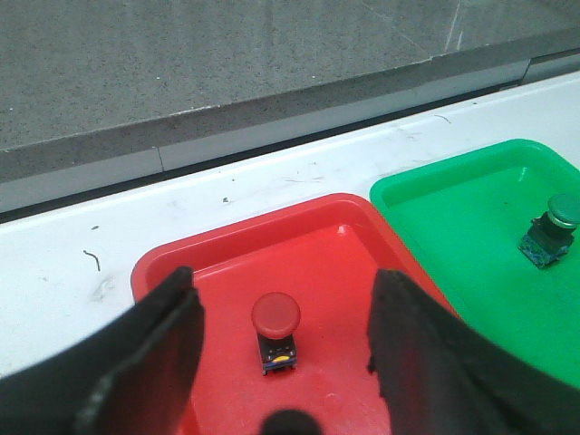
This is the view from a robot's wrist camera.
Q1. After img = np.flipud(img), which side of the red button @ 276,310 is the green button @ 563,204 on, right or left?
A1. right

Q2. Reading the scene left to right like a line of text, which comes first, the green button @ 563,204 or the red button @ 276,310?
A2. the red button

